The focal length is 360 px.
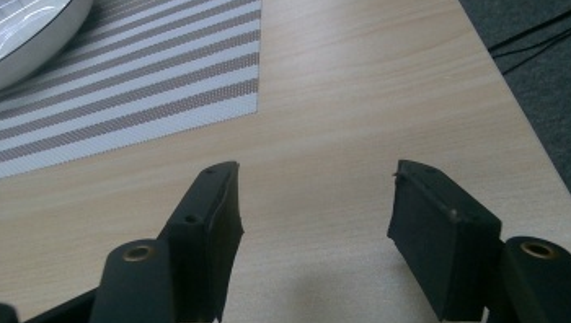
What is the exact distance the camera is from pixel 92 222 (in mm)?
177

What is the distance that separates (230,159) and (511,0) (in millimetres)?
1198

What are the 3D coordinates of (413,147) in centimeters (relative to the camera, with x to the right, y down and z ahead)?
(5.1, -0.6, 14.2)

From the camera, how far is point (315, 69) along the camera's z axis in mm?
187

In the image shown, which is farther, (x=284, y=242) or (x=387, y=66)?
(x=387, y=66)

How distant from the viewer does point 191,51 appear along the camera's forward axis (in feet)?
0.770

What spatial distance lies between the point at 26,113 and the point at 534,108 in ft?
3.180

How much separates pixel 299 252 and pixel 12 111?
26.8 cm

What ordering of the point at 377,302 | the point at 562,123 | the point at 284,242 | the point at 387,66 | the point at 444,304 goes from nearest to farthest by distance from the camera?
the point at 444,304 → the point at 377,302 → the point at 284,242 → the point at 387,66 → the point at 562,123

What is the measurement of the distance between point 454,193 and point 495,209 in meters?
0.052

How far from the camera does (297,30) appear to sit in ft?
0.690

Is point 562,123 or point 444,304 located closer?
point 444,304

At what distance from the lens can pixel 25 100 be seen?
275 millimetres

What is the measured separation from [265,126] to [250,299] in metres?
0.082

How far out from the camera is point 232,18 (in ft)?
0.793

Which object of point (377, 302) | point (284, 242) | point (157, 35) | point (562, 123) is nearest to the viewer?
point (377, 302)

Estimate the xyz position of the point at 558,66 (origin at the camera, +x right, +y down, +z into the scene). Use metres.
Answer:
(0.672, -0.235, 0.868)

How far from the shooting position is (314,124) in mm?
166

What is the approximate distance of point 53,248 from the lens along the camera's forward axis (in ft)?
0.577

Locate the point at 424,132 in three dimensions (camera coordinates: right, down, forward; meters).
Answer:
(0.057, -0.012, 0.145)

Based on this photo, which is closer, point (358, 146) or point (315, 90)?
point (358, 146)

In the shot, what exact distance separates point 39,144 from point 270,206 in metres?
0.180

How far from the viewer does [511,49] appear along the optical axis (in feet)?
3.087
